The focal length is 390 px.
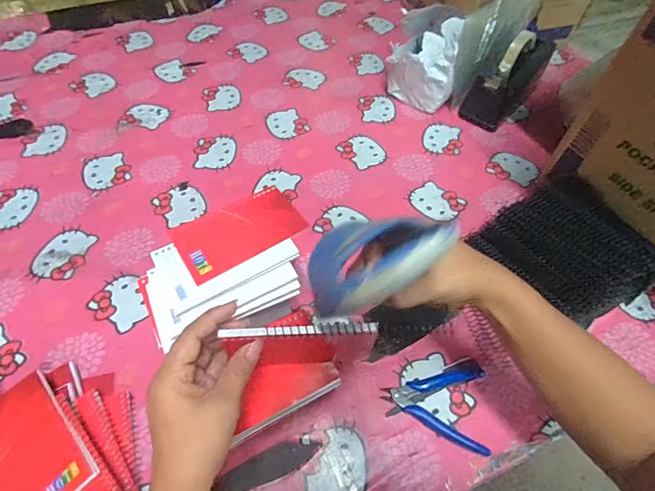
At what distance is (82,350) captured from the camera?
0.484 meters

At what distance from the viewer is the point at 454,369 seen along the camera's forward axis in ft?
1.562

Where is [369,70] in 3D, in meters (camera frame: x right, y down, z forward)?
(0.091, -0.373, 0.814)

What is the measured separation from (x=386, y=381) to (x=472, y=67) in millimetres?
558

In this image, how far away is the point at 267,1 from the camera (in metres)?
0.971

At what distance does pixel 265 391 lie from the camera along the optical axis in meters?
0.380

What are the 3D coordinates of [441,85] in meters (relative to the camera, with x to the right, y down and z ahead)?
(0.205, -0.288, 0.685)

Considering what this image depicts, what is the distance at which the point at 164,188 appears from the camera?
62.7 cm

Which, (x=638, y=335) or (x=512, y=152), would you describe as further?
(x=512, y=152)

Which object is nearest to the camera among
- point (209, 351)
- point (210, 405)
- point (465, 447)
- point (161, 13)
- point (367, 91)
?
point (210, 405)

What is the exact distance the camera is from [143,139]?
2.253 ft

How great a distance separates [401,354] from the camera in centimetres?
48.5

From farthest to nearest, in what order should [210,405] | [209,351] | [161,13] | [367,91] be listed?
[161,13], [367,91], [209,351], [210,405]

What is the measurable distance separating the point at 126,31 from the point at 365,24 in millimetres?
557

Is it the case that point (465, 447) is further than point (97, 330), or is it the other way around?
point (97, 330)

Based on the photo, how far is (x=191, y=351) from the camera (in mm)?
294

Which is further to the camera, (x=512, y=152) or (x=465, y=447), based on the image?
(x=512, y=152)

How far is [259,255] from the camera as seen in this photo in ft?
1.307

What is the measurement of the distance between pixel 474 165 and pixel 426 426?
435 mm

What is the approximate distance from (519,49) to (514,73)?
0.040m

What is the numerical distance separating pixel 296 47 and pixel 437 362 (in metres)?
0.734

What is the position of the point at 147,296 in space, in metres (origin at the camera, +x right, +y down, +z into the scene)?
(-0.182, 0.051, 0.396)

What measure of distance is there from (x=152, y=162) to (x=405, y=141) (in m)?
0.444
